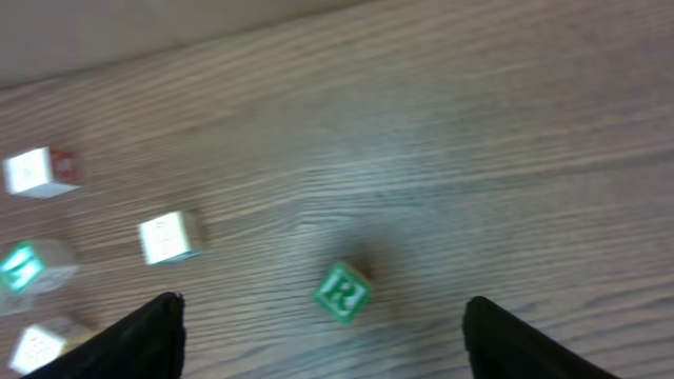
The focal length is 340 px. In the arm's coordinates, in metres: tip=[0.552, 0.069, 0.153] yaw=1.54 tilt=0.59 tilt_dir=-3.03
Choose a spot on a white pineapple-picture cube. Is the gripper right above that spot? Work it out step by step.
White pineapple-picture cube: pixel (40, 172)
Where the gripper would land: (353, 273)
Gap right in the picture ≈ -0.241 m
Gap up in the picture ≈ 0.071 m
Picture right, in the arm's axes = (cos(yaw), sin(yaw)) = (cos(1.54), sin(1.54)) = (0.031, 1.000)
Picture up, in the arm's axes = (-sin(yaw), cos(yaw)) = (-1.000, 0.031)
Move = gap right × picture right + gap up × picture up = -0.241 × (0.031, 1.000) + 0.071 × (-1.000, 0.031) = (-0.078, -0.239) m
Goal = tip + move = (0.552, 0.069) + (-0.078, -0.239) = (0.474, -0.170) m
Length of the move = √((-0.078)² + (-0.239)²) = 0.251 m
Lined up (within 0.02 m)? 0.251 ≥ 0.02, so no
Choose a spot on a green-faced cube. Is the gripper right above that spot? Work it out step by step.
Green-faced cube: pixel (342, 294)
Where the gripper would land: (353, 273)
Gap right in the picture ≈ -0.008 m
Gap up in the picture ≈ -0.013 m
Picture right, in the arm's axes = (cos(yaw), sin(yaw)) = (cos(1.54), sin(1.54)) = (0.031, 1.000)
Picture up, in the arm's axes = (-sin(yaw), cos(yaw)) = (-1.000, 0.031)
Move = gap right × picture right + gap up × picture up = -0.008 × (0.031, 1.000) + (-0.013) × (-1.000, 0.031) = (0.013, -0.008) m
Goal = tip + move = (0.552, 0.069) + (0.013, -0.008) = (0.565, 0.061) m
Length of the move = √(0.013² + (-0.008)²) = 0.015 m
Lined up (within 0.02 m)? 0.015 < 0.02, so yes
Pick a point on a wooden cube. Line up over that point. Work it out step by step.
Wooden cube: pixel (38, 264)
Where the gripper would land: (353, 273)
Gap right in the picture ≈ -0.231 m
Gap up in the picture ≈ 0.001 m
Picture right, in the arm's axes = (cos(yaw), sin(yaw)) = (cos(1.54), sin(1.54)) = (0.031, 1.000)
Picture up, in the arm's axes = (-sin(yaw), cos(yaw)) = (-1.000, 0.031)
Move = gap right × picture right + gap up × picture up = -0.231 × (0.031, 1.000) + 0.001 × (-1.000, 0.031) = (-0.008, -0.231) m
Goal = tip + move = (0.552, 0.069) + (-0.008, -0.231) = (0.544, -0.162) m
Length of the move = √((-0.008)² + (-0.231)²) = 0.231 m
Lined up before the move (within 0.02 m)? 0.231 ≥ 0.02, so no
